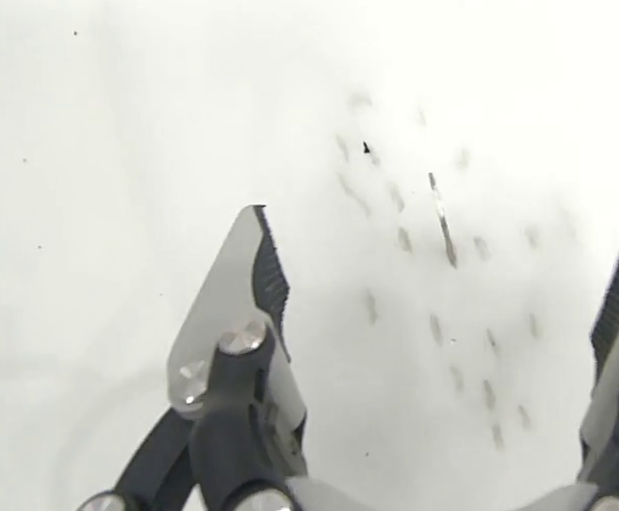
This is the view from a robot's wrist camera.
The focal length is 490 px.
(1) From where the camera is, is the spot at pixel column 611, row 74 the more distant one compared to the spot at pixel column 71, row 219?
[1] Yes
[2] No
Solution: 2
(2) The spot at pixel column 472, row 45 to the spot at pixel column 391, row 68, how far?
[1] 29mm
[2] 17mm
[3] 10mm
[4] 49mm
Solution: 1
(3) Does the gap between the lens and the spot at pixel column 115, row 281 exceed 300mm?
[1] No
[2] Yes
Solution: 1
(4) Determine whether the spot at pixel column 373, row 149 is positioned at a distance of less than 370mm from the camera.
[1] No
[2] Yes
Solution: 2
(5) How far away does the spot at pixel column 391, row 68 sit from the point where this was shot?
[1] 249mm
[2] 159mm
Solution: 2
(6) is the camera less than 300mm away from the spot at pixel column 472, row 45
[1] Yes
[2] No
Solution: 1
